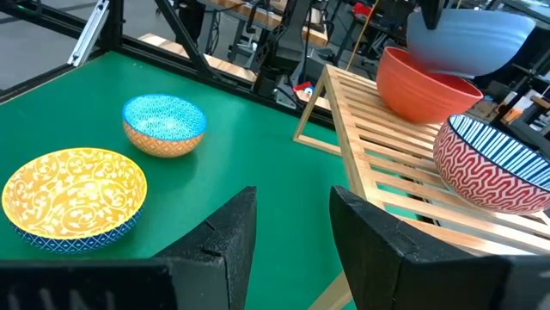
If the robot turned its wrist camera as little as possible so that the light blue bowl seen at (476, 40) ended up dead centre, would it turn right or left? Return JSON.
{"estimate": "right"}
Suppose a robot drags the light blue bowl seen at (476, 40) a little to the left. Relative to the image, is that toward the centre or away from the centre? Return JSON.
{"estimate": "toward the centre"}
